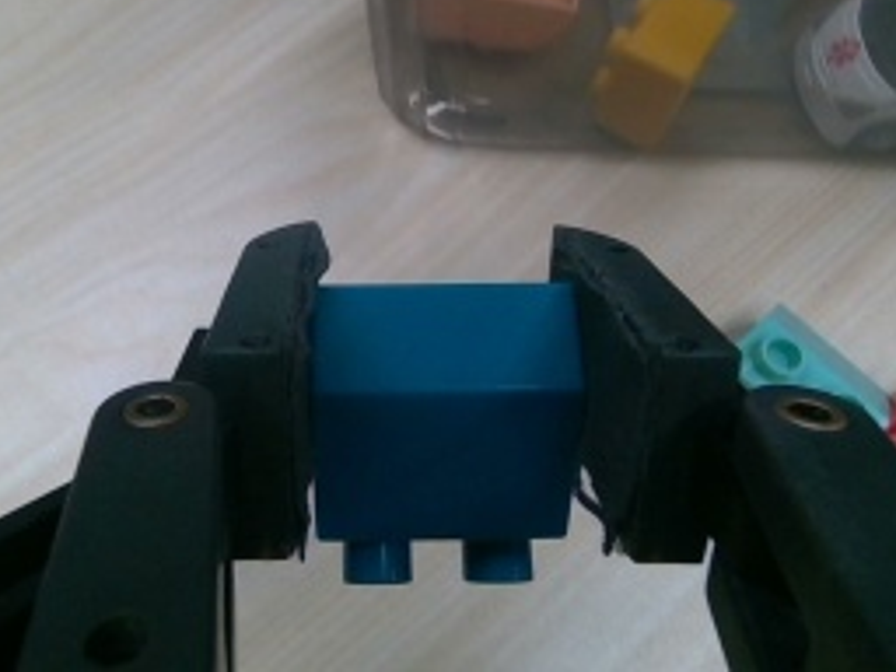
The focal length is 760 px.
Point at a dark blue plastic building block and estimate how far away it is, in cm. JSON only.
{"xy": [449, 358], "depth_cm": 9.3}
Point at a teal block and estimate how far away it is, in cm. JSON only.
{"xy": [789, 358], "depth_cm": 16.5}
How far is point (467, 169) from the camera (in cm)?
22.4
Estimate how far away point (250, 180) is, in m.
0.224
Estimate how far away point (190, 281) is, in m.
0.210
